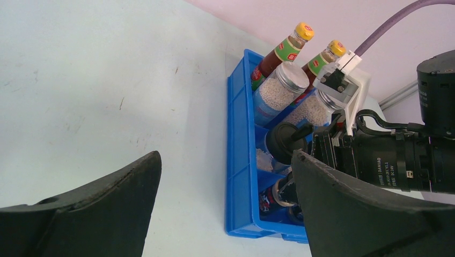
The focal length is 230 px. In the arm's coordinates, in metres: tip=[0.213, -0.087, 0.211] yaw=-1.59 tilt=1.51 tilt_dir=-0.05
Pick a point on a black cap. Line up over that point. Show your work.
Black cap: pixel (285, 138)
Going straight down, the gripper lands at: (151, 225)
Error right in the picture ≈ 0.144 m
Error up in the picture ≈ 0.112 m
Picture right, in the arm's axes = (cos(yaw), sin(yaw)) = (cos(-1.59), sin(-1.59)) = (-0.019, -1.000)
Picture up, in the arm's axes = (-sin(yaw), cos(yaw)) = (1.000, -0.019)
Move = error right × picture right + error up × picture up = 0.144 × (-0.019, -1.000) + 0.112 × (1.000, -0.019) = (0.109, -0.146) m
Goal = tip + move = (0.213, -0.087) + (0.109, -0.146) = (0.322, -0.233) m
Distance to move = √(0.109² + (-0.146)²) = 0.182 m
Lined up to begin with (within 0.02 m)? 0.182 ≥ 0.02, so no
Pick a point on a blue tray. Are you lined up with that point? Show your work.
Blue tray: pixel (248, 179)
Going straight down, the gripper lands at: (151, 225)
Error right in the picture ≈ 0.106 m
Error up in the picture ≈ 0.057 m
Picture right, in the arm's axes = (cos(yaw), sin(yaw)) = (cos(-1.59), sin(-1.59)) = (-0.019, -1.000)
Picture up, in the arm's axes = (-sin(yaw), cos(yaw)) = (1.000, -0.019)
Move = error right × picture right + error up × picture up = 0.106 × (-0.019, -1.000) + 0.057 × (1.000, -0.019) = (0.055, -0.107) m
Goal = tip + move = (0.213, -0.087) + (0.055, -0.107) = (0.268, -0.194) m
Distance to move = √(0.055² + (-0.107)²) = 0.120 m
Lined up (within 0.02 m)? 0.120 ≥ 0.02, so no
